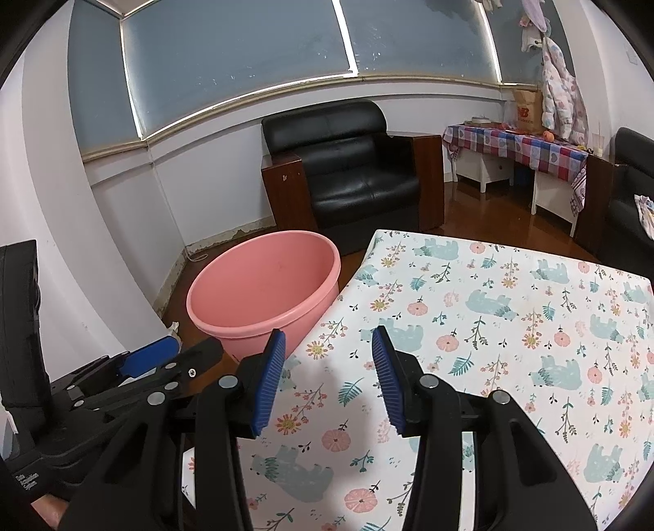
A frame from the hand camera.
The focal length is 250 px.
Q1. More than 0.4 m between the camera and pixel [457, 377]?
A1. No

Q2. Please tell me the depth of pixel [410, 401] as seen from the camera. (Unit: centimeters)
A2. 7.0 cm

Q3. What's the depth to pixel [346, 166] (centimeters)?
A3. 143.2 cm

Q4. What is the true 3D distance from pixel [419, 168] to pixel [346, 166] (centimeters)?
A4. 48.9 cm

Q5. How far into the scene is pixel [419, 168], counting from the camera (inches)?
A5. 43.2 in

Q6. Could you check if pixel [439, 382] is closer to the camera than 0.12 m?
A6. Yes

